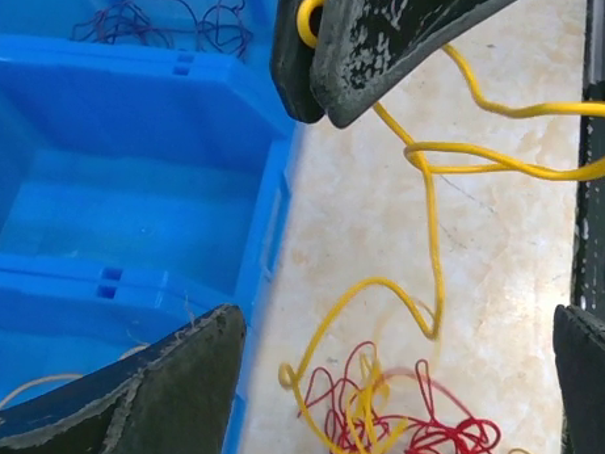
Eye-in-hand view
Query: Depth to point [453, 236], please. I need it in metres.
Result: 0.432 m
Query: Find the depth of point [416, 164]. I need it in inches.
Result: 18.0 in
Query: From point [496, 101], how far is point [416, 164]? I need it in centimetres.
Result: 9.8 cm
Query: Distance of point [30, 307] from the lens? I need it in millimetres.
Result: 368 mm
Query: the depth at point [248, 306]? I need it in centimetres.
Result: 37.1 cm
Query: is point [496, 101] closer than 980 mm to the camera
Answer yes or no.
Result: yes
